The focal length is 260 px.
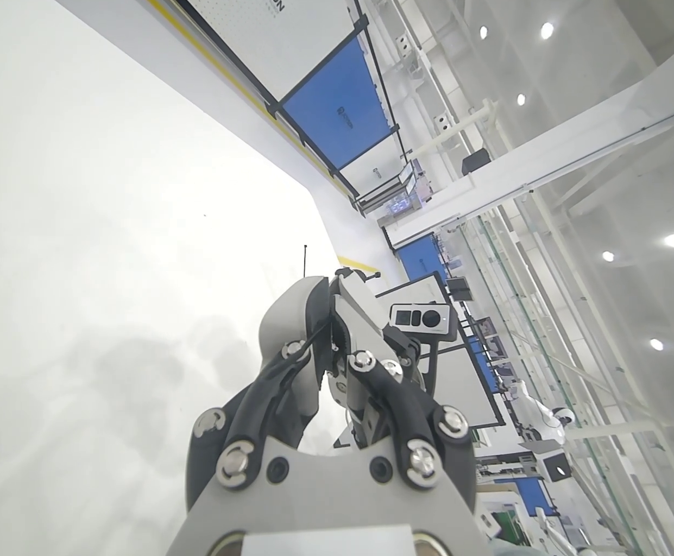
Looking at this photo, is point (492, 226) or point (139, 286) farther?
point (492, 226)

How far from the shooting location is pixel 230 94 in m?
1.833

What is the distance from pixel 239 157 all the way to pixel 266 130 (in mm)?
1985

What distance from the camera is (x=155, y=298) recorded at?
0.225 metres

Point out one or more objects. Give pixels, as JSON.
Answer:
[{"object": "thin black strand", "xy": [304, 261]}]

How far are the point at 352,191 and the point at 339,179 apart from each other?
13.39 inches

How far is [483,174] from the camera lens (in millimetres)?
3712

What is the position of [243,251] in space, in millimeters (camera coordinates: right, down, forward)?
(-142, -39, 366)

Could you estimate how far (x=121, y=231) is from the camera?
0.740ft

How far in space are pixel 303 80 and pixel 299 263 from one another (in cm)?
238.0

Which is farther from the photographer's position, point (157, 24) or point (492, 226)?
point (492, 226)

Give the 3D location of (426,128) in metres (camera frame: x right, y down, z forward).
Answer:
(1.491, -2.483, 4.292)

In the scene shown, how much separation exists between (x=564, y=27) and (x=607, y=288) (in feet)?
10.997

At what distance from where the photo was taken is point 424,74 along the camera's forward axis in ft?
13.935

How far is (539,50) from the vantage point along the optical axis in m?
3.277

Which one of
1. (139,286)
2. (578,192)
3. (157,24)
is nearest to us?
(139,286)

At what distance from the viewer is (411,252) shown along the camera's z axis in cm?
443.3

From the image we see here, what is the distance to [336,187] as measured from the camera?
328.0cm
